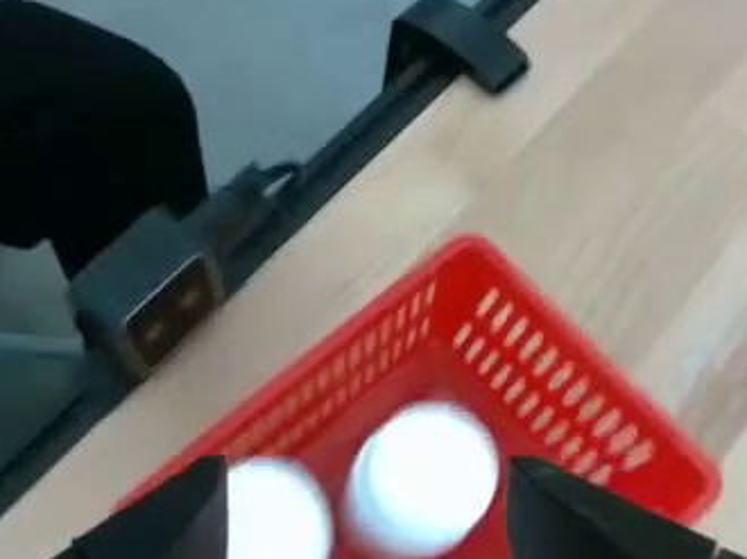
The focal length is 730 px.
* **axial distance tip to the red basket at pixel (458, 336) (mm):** 169
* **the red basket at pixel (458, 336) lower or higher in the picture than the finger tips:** higher
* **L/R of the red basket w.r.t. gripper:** right
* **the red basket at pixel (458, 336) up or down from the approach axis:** down
